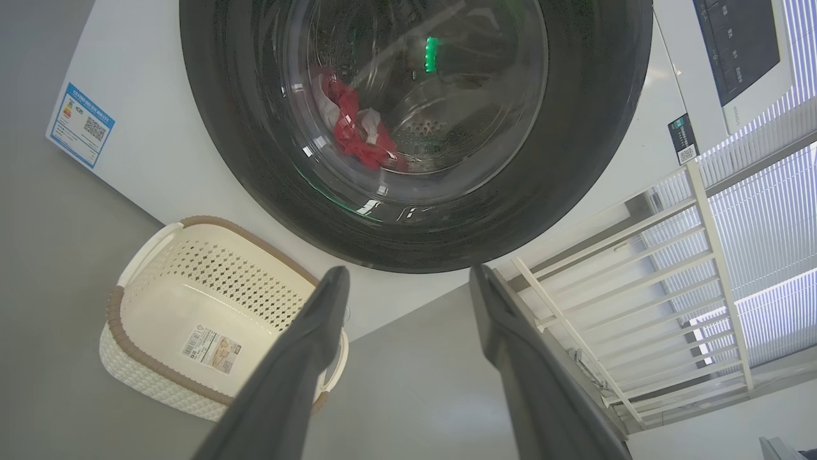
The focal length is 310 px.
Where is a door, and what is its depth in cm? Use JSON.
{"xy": [242, 160], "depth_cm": 38.8}
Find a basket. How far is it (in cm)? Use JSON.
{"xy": [210, 268], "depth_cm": 51.6}
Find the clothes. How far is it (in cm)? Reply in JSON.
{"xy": [354, 130], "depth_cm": 47.8}
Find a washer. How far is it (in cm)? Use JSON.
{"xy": [160, 160], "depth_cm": 43.7}
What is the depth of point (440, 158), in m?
0.47
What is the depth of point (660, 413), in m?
2.28
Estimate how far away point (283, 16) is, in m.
0.34
